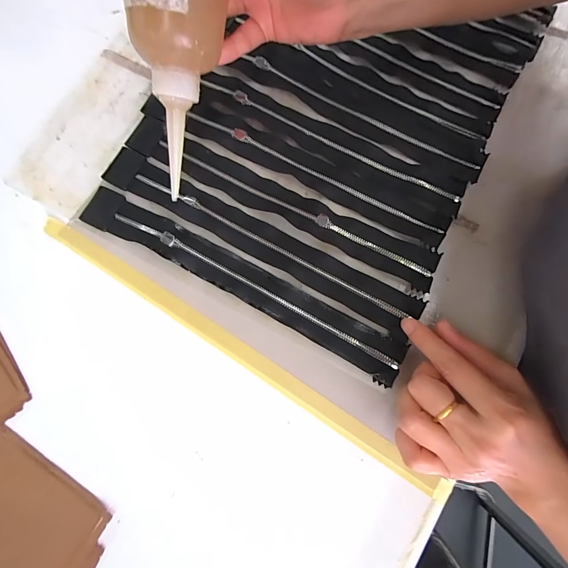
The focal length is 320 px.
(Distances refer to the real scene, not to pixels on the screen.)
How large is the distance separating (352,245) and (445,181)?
0.328 feet

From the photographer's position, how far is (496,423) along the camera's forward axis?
18.5 cm

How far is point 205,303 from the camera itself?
0.261 meters

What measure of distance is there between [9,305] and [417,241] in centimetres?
34.3

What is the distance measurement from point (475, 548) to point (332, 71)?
0.871 metres

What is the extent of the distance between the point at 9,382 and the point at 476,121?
1.489ft

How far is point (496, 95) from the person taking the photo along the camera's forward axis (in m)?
0.293

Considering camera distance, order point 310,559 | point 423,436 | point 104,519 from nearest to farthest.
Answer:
point 423,436 → point 104,519 → point 310,559

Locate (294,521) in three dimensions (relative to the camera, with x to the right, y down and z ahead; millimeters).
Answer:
(12, 280, 372)

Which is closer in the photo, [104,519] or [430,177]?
[104,519]

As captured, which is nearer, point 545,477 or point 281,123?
point 545,477

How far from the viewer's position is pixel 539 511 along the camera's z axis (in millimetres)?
213

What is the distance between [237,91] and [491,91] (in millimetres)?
237

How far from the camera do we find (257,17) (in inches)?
9.43

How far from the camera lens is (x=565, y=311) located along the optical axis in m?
0.182

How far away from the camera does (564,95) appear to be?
29.5cm

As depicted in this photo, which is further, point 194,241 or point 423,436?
point 194,241

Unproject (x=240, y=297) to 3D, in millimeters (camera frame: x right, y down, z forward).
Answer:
(-36, 11, 258)

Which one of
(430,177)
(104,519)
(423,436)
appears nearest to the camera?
(423,436)

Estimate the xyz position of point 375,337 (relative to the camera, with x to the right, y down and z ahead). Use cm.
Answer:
(7.1, 4.2, 24.5)

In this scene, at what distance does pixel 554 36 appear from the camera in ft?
1.000

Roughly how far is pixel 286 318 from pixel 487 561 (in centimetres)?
73.3

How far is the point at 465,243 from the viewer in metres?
0.263
